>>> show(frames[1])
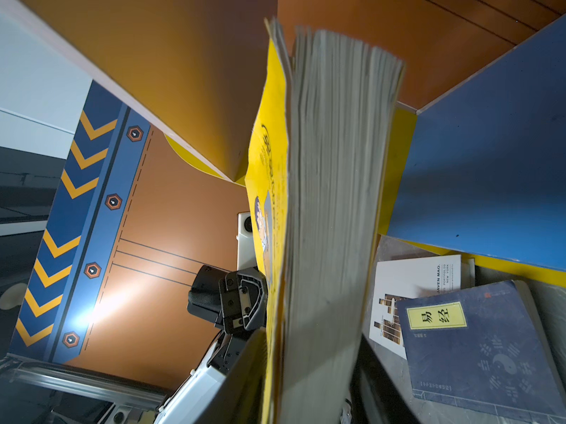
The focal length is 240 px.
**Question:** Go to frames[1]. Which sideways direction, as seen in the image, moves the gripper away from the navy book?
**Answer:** left

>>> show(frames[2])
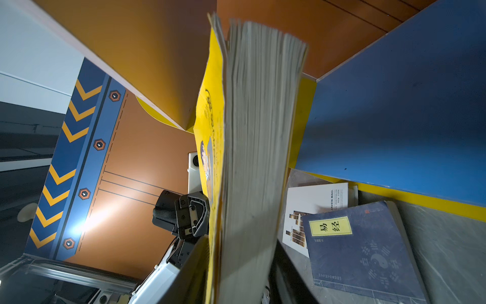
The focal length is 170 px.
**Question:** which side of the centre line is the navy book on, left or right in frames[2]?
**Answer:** right

